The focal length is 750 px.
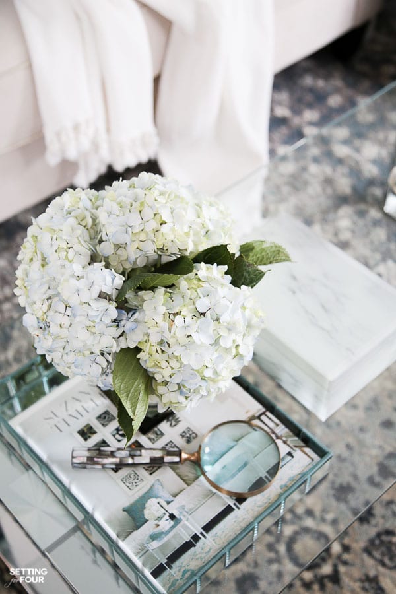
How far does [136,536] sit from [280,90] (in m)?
1.45

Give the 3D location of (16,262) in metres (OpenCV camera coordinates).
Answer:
(-0.39, -0.07, 1.60)

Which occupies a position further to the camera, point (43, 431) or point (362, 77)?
point (362, 77)

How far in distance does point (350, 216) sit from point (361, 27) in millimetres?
1096

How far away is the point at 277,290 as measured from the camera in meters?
1.10

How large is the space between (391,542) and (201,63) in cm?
102

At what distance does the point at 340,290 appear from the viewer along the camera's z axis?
1.11m

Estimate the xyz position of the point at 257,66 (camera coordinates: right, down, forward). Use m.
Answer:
(0.13, -0.52, 1.69)

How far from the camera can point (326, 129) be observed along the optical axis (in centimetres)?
140

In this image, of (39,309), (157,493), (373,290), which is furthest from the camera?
(373,290)

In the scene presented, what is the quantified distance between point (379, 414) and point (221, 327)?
391 millimetres

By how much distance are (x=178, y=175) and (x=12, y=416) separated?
0.87 meters

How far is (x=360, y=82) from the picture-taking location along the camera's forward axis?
2.08 meters

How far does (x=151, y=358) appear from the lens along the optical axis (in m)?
0.77

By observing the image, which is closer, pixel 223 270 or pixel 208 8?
pixel 223 270

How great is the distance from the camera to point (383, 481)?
3.24 feet

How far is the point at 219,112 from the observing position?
5.66 ft

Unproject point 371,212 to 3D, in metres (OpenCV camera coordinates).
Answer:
(0.30, -0.15, 1.29)

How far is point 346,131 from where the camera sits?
4.61 ft

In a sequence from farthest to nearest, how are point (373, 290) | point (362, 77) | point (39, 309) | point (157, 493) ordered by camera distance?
point (362, 77)
point (373, 290)
point (157, 493)
point (39, 309)

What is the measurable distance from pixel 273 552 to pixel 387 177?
73 cm

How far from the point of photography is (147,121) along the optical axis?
1.56 meters

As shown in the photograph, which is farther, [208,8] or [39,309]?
[208,8]
